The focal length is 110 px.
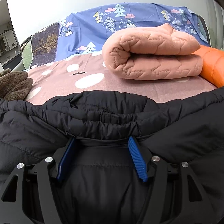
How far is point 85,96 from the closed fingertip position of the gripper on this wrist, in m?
0.06

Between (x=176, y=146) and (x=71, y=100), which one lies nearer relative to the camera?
(x=176, y=146)

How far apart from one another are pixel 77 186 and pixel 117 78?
20.3 centimetres

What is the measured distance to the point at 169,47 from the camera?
0.14m

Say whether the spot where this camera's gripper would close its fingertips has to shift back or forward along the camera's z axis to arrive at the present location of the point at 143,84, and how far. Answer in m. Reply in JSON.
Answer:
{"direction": "forward", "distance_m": 0.064}

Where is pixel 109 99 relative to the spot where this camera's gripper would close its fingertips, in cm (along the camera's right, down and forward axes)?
(0.7, -5.3, 0.2)

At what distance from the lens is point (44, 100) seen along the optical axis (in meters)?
0.22

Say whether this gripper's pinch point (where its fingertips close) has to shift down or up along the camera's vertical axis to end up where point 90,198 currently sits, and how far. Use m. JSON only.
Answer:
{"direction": "down", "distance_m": 0.026}

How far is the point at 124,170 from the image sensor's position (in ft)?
0.27

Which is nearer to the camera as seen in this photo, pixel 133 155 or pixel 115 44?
pixel 133 155

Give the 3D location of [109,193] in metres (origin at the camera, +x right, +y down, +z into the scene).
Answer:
(0.000, 0.060, 0.062)

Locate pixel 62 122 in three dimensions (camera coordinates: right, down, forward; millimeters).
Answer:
(-55, 11, 109)

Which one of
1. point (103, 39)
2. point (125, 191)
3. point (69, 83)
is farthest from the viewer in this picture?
point (103, 39)

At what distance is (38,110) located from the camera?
11.3cm

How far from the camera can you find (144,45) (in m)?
0.15

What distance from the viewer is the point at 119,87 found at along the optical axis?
0.20 m

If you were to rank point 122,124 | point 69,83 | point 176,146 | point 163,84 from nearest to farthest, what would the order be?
1. point 176,146
2. point 122,124
3. point 163,84
4. point 69,83

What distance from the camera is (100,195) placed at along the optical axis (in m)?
0.06

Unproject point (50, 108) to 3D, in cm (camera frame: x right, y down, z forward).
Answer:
(-8.2, -0.6, 12.6)

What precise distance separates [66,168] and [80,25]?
1099 mm

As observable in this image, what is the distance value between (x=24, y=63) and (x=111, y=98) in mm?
1629

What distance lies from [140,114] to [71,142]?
8.1 centimetres

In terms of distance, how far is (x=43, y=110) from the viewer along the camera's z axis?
0.12 metres

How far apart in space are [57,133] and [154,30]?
0.27m

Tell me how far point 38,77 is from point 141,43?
1.970 feet

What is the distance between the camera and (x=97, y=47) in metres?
0.77
